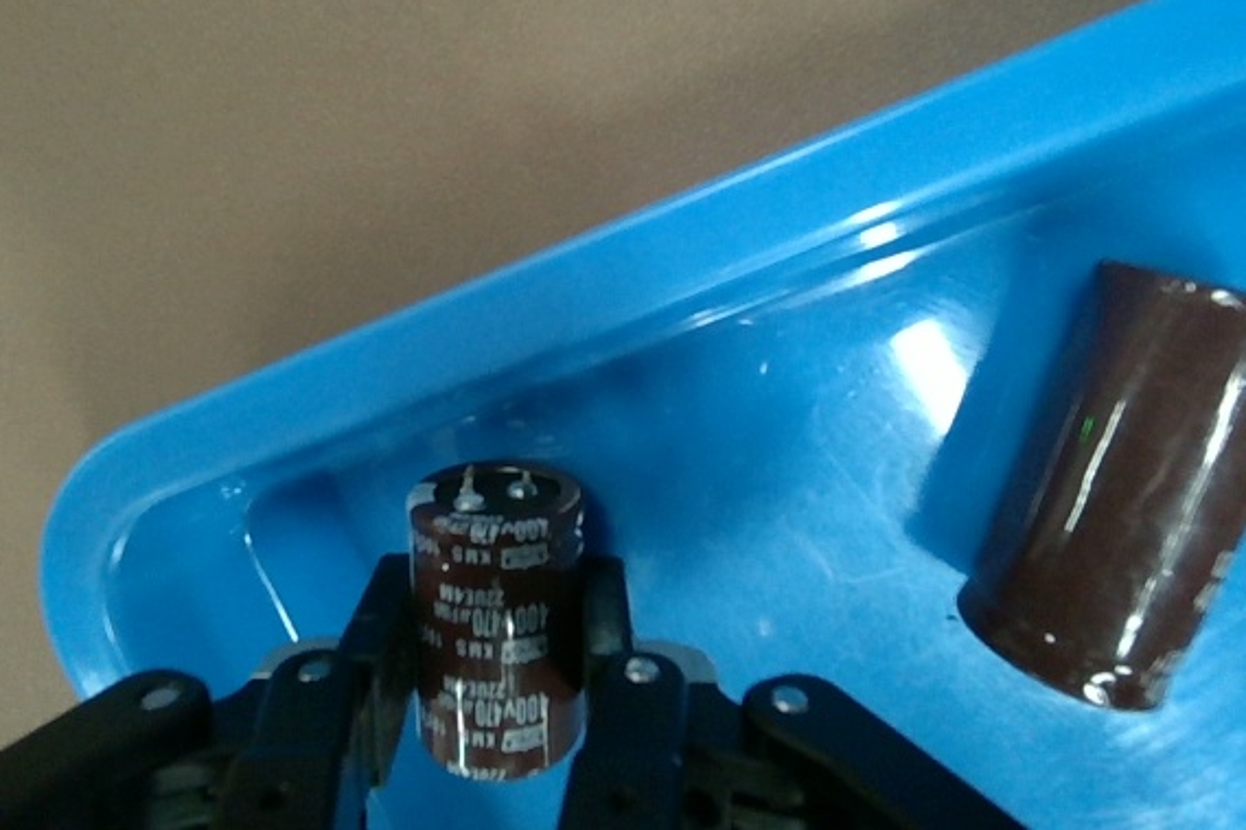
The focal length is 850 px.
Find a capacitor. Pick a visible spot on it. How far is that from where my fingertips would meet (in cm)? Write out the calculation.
Where the fingertips would meet: pixel (498, 634), depth ≈ 16.4 cm
Capacitor: pixel (495, 642), depth ≈ 13.4 cm
Ahead = object depth - fingertip depth = 13.4 - 16.4 = -3.0 cm
Right of the fingertips ≈ 0.1 cm
Down from the fingertips ≈ -1.0 cm
Straight-line distance = sqrt(ahead^2 + right^2 + down^2) = sqrt((-3.0)^2 + 0.1^2 + (-1.0)^2) = 3.2 cm
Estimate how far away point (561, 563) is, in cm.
13.7
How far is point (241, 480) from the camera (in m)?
0.14
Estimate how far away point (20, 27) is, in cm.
15.8
